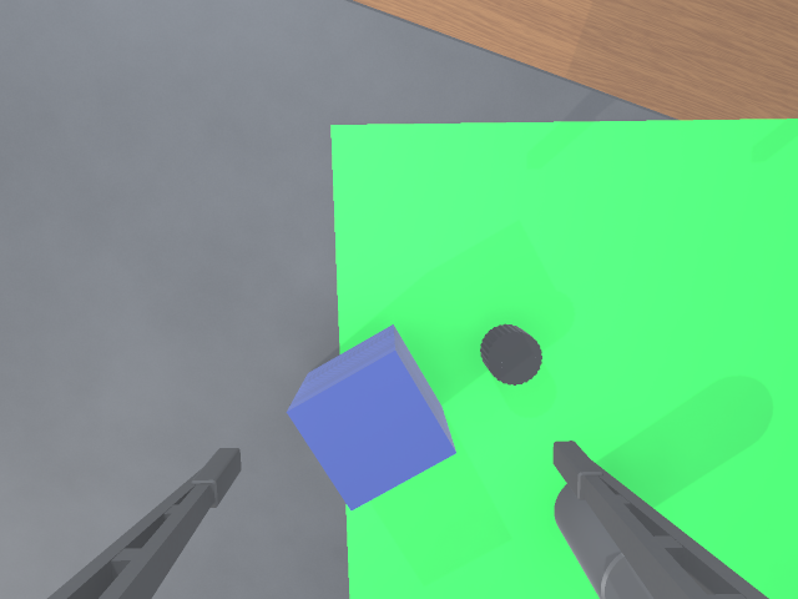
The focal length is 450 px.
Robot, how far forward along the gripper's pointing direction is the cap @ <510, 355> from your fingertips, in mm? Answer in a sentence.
The gripper's remaining advance to be level with the cap @ <510, 355> is 78mm.
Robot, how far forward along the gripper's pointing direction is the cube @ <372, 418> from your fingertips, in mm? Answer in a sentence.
The gripper's remaining advance to be level with the cube @ <372, 418> is 45mm.
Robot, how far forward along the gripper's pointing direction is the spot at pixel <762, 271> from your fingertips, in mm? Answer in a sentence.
The gripper's remaining advance to be level with the spot at pixel <762, 271> is 96mm.
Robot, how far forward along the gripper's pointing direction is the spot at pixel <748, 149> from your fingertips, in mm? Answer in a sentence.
The gripper's remaining advance to be level with the spot at pixel <748, 149> is 95mm.
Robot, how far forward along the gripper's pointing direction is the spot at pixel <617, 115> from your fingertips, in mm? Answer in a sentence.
The gripper's remaining advance to be level with the spot at pixel <617, 115> is 94mm.
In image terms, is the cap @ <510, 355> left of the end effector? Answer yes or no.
no
